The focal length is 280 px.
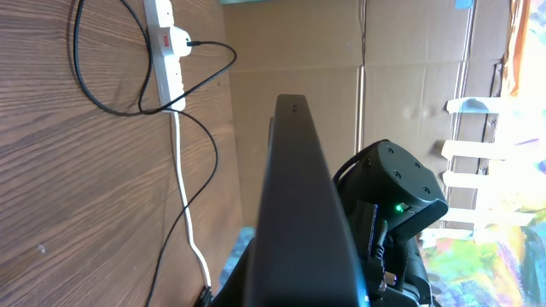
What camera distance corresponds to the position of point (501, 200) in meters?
0.963

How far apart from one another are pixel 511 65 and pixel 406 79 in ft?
0.998

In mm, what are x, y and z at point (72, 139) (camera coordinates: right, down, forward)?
(-244, -18, 334)

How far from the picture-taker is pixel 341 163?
993 mm

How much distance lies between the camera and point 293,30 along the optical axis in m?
0.886

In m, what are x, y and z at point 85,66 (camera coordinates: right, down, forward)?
(-0.242, -0.113, 0.354)

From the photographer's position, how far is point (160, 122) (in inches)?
20.69

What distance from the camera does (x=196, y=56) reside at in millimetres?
691

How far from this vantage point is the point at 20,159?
0.898 feet

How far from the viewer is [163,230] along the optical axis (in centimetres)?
53.2

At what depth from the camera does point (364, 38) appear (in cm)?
86.7

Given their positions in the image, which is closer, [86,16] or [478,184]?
[86,16]

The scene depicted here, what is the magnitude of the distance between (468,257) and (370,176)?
114.1 centimetres

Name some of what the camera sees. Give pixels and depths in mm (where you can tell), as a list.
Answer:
- cardboard wall [290,51]: 905 mm
- phone [299,196]
- socket strip [164,60]: 500 mm

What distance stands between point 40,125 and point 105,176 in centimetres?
11.1

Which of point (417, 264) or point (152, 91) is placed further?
point (152, 91)

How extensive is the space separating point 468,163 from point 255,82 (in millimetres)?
779

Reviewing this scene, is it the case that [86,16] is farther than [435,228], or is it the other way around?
[435,228]
